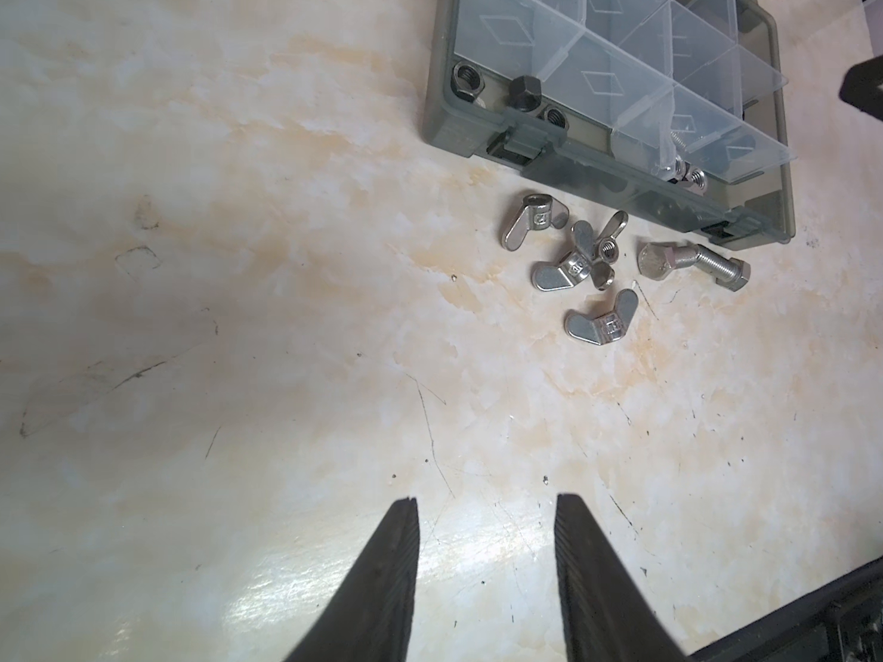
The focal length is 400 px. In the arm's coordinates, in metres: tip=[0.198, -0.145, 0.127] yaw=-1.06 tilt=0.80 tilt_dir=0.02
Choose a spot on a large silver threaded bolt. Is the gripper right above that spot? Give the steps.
Large silver threaded bolt: at (658, 257)
Going straight down, the gripper lands at: (376, 459)
Offset right in the picture ≈ 0.187 m
Offset up in the picture ≈ 0.117 m
Picture right, in the arm's axes = (cos(yaw), sin(yaw)) = (cos(-1.06), sin(-1.06)) = (0.489, -0.872)
Picture up, in the arm's axes = (-sin(yaw), cos(yaw)) = (0.872, 0.489)
Move = offset right × picture right + offset up × picture up = 0.187 × (0.489, -0.872) + 0.117 × (0.872, 0.489) = (0.193, -0.106) m
Goal = tip + move = (0.198, -0.145) + (0.193, -0.106) = (0.391, -0.251) m
Distance to move = √(0.193² + (-0.106)²) = 0.220 m
Lined up (within 0.02 m)? 0.220 ≥ 0.02, so no
